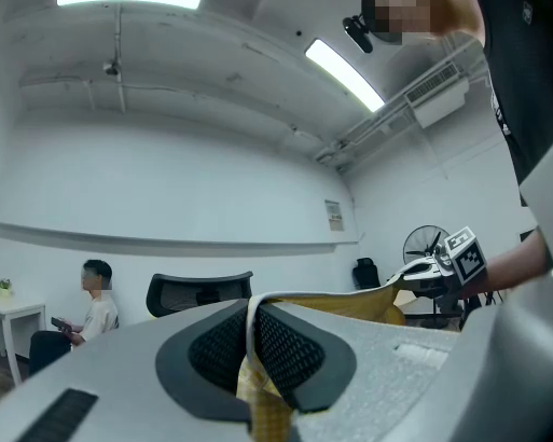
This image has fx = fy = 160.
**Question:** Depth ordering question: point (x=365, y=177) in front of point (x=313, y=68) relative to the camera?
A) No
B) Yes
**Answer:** A

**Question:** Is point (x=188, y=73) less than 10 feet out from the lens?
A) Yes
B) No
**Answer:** A

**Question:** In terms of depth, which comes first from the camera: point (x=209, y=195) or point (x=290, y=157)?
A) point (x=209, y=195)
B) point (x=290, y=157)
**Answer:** A

